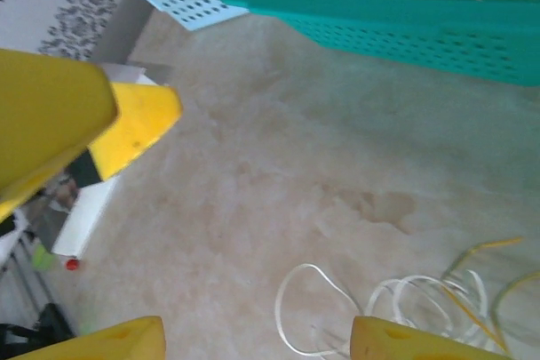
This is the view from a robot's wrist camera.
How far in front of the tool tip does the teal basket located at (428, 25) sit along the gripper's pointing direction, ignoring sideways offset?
Approx. 10.3cm.
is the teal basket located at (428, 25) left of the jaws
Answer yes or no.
no
